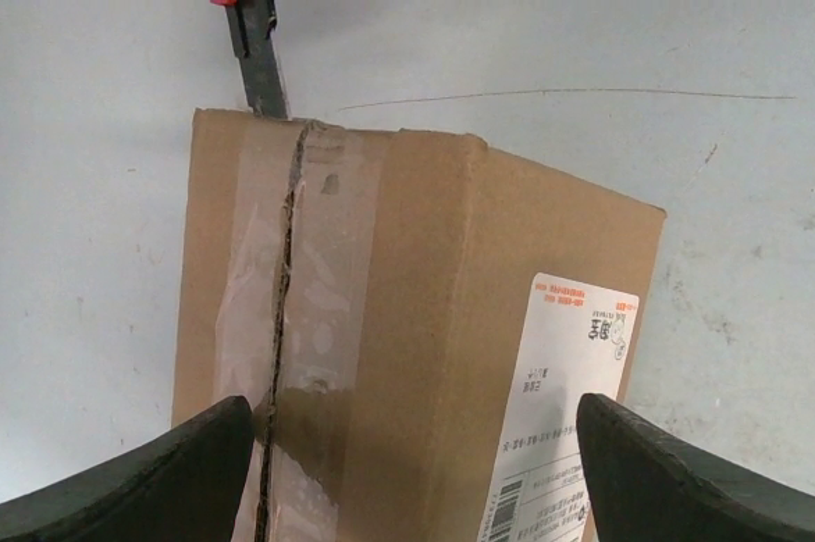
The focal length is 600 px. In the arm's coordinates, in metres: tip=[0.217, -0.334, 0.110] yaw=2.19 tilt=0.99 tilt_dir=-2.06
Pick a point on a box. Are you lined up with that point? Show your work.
Box: pixel (417, 271)
Spot straight below the gripper: (414, 405)
Offset right in the image ~ 0.015 m
Offset up in the image ~ 0.032 m
Image right, in the arm's axes = (cos(yaw), sin(yaw)) = (cos(2.19), sin(2.19)) = (-0.580, 0.814)
Image up, in the arm's axes = (-sin(yaw), cos(yaw)) = (-0.814, -0.580)
Move = offset right * image right + offset up * image up = 0.015 * (-0.580, 0.814) + 0.032 * (-0.814, -0.580) = (-0.035, -0.006) m
Target = tip + move = (0.217, -0.334) + (-0.035, -0.006) = (0.182, -0.340) m
Distance to move = sqrt((-0.035)**2 + (-0.006)**2) = 0.036 m
Lined up (within 0.02 m)? 0.036 >= 0.02, so no
